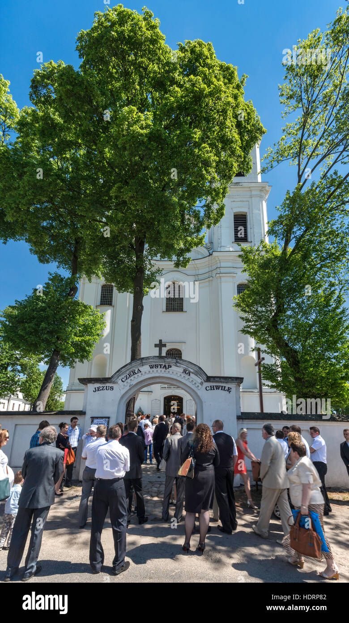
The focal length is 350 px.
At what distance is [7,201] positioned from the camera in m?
12.8

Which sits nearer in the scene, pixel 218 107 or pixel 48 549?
pixel 48 549

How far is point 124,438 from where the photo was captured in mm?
6707

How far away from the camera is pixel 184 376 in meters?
10.3

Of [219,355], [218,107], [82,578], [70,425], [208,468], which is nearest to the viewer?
[82,578]

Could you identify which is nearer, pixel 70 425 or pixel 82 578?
pixel 82 578

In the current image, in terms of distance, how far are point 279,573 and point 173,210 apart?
9899 mm

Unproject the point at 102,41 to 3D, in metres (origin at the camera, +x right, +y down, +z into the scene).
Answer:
(-2.39, -8.95, 11.55)

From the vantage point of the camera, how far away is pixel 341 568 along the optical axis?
502 cm

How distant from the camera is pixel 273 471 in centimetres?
579

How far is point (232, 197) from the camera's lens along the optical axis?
2634 cm

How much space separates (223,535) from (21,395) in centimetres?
6484

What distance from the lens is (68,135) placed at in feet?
43.4

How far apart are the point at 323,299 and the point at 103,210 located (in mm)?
8793

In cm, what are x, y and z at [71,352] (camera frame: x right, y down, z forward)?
(-479, 192, 1616)

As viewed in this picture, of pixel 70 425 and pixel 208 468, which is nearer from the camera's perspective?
pixel 208 468

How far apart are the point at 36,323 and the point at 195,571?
1190cm

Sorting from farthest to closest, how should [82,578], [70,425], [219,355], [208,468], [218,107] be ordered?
[219,355]
[218,107]
[70,425]
[208,468]
[82,578]

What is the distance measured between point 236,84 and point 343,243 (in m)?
7.88

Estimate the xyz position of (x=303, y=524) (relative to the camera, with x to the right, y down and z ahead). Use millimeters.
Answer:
(1674, 2763, 4523)

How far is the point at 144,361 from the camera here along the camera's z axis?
10281 mm

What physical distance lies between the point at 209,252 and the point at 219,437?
2179cm

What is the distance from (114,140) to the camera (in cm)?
1131
